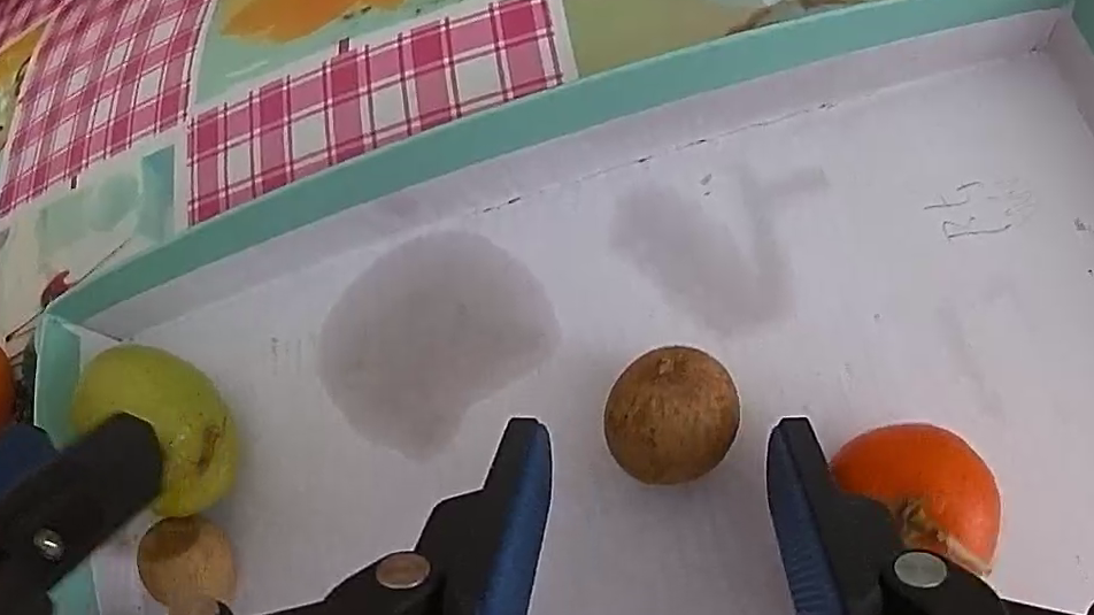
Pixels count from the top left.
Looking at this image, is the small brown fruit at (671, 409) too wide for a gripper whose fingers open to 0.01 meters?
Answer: yep
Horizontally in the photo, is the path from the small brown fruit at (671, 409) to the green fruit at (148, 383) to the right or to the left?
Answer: left
